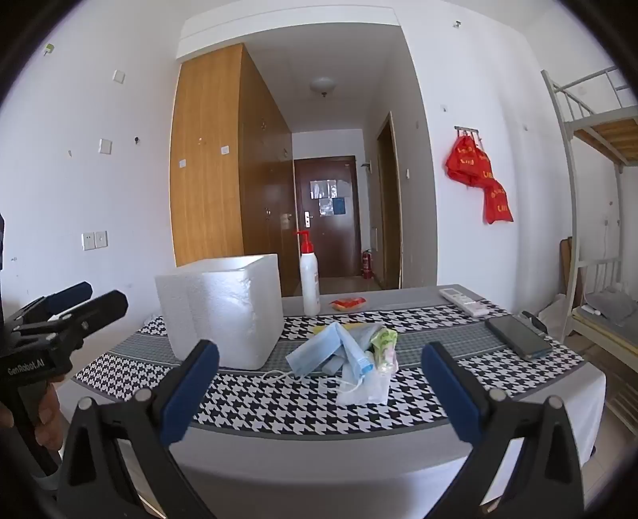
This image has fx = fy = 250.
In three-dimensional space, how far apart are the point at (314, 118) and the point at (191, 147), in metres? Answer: 2.354 m
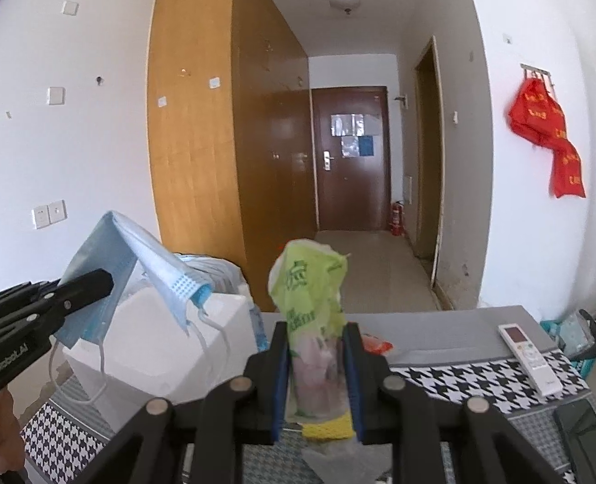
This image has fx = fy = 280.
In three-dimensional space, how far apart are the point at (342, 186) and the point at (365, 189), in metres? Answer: 0.309 m
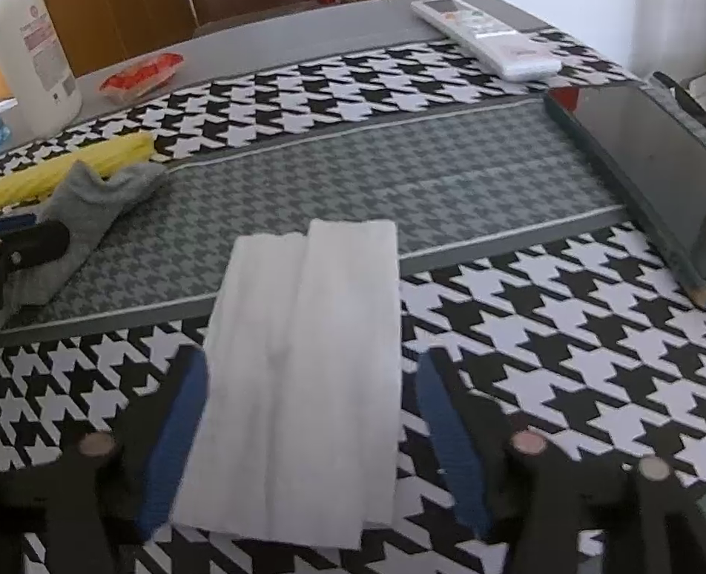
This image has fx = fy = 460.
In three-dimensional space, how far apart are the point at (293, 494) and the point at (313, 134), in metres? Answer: 0.196 m
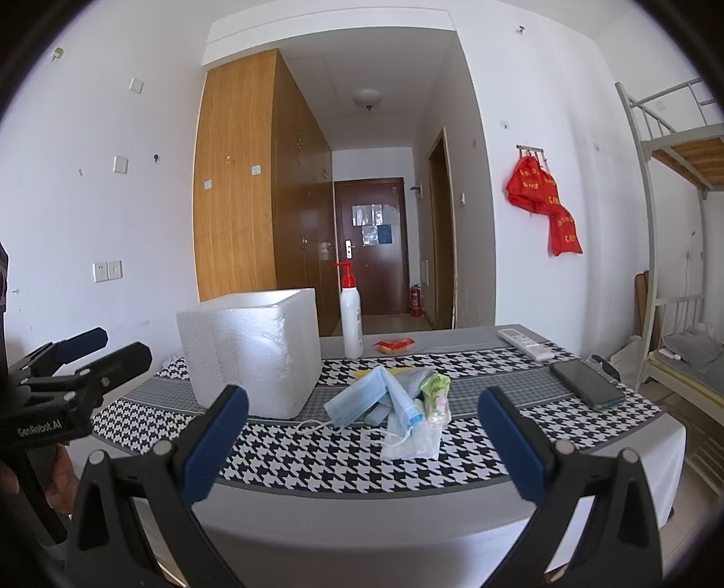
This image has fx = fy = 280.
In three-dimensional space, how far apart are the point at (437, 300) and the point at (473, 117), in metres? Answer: 1.989 m
